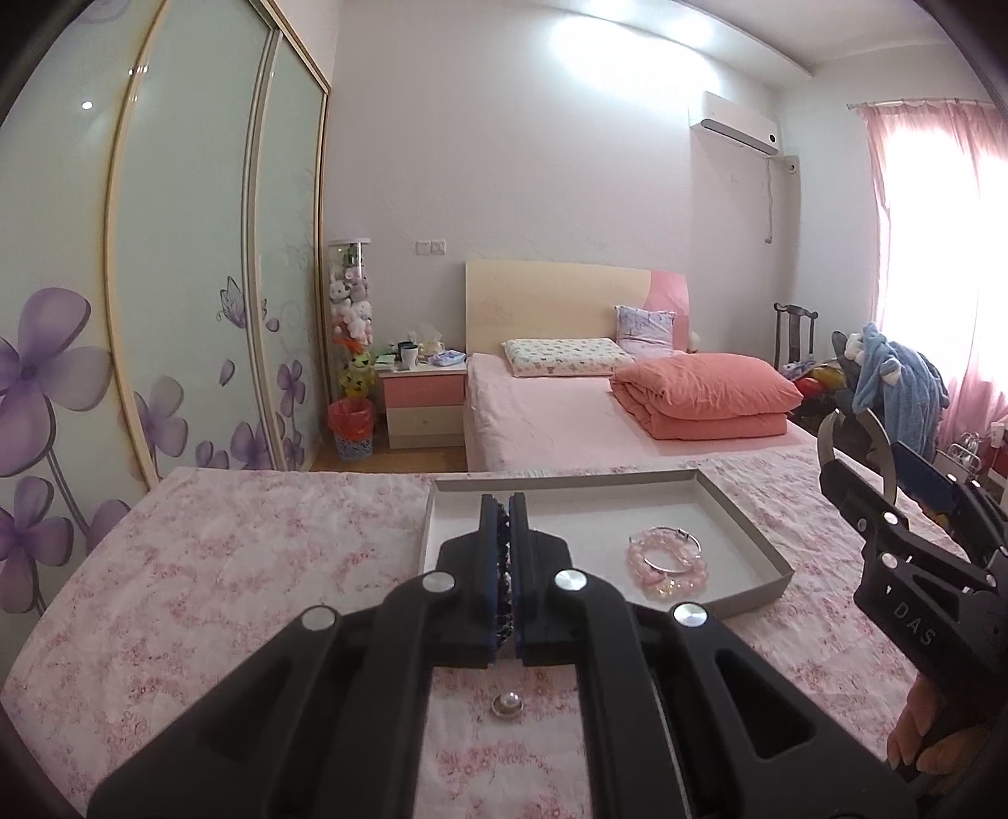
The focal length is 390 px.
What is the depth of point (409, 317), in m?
2.246
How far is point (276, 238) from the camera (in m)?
1.424
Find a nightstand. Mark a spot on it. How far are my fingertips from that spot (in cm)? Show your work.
Where the fingertips would meet: at (502, 511), depth ≈ 13.1 cm
Nightstand: at (425, 399), depth ≈ 205.9 cm
Ahead = object depth - fingertip depth = 205.9 - 13.1 = 192.8 cm
Right of the fingertips ≈ -41.5 cm
Down from the fingertips ≈ -9.5 cm
Straight-line distance = sqrt(ahead^2 + right^2 + down^2) = sqrt(192.8^2 + (-41.5)^2 + (-9.5)^2) = 197.4 cm
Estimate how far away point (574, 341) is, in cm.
220.4
